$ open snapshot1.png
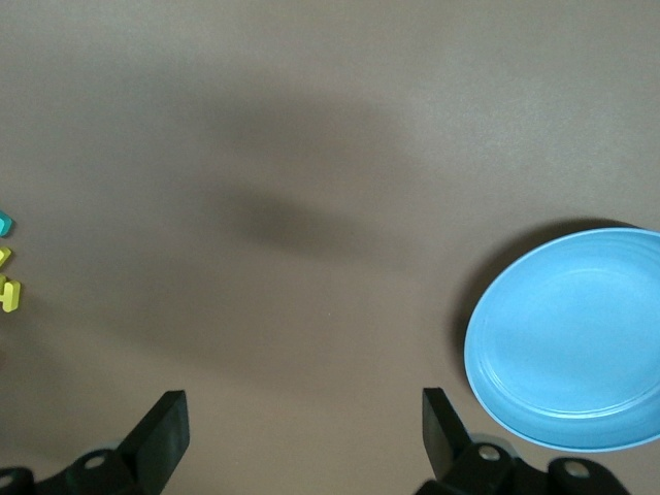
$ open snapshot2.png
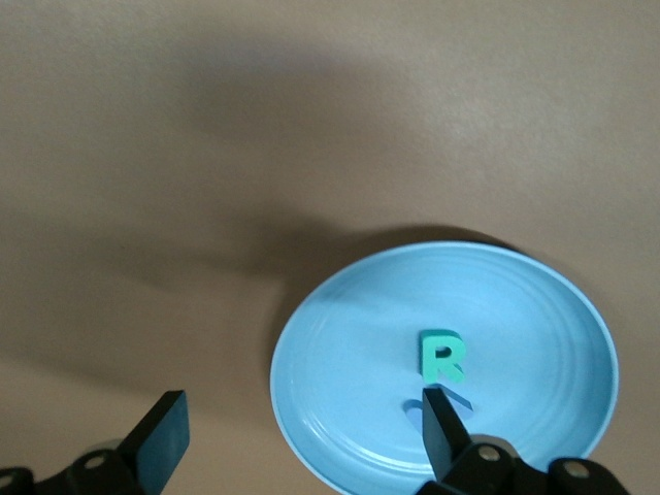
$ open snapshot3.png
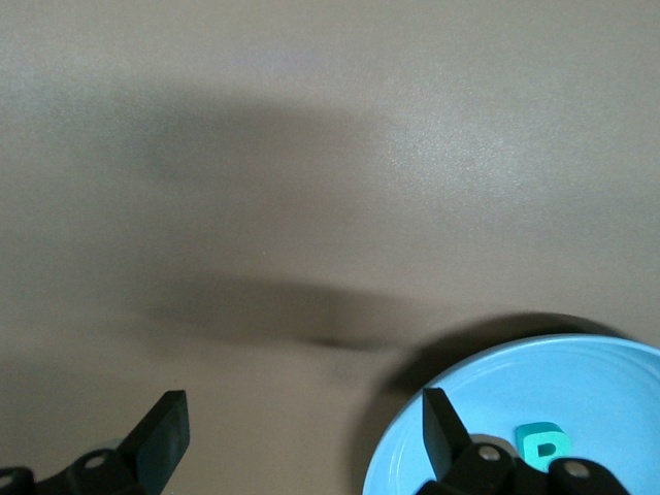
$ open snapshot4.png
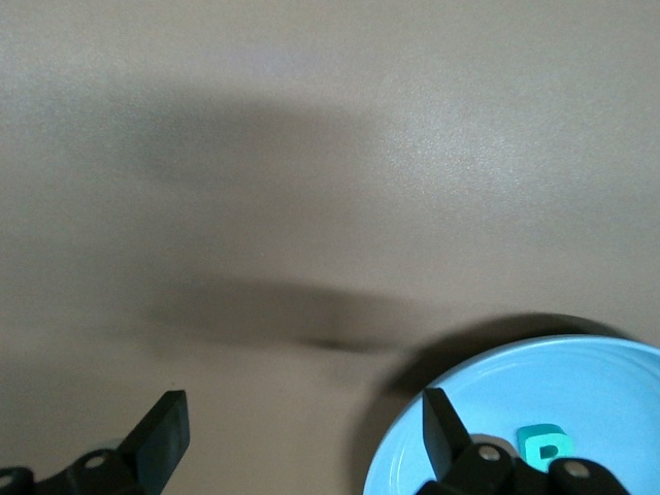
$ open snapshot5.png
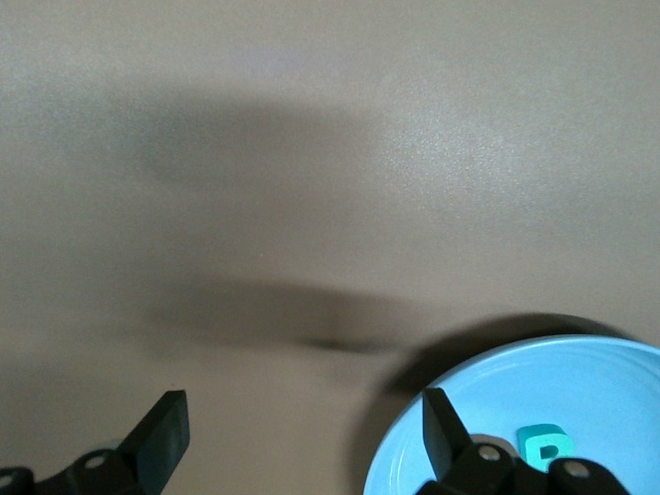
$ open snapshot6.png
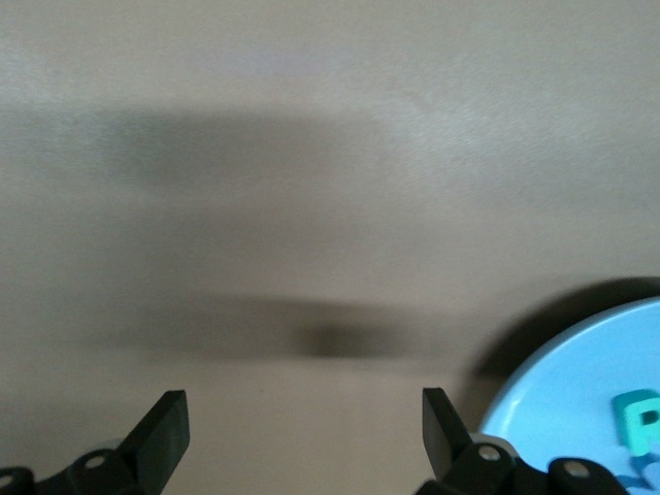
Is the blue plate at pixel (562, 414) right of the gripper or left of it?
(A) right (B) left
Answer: A
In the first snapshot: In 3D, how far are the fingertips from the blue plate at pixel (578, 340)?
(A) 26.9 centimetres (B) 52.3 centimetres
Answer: A
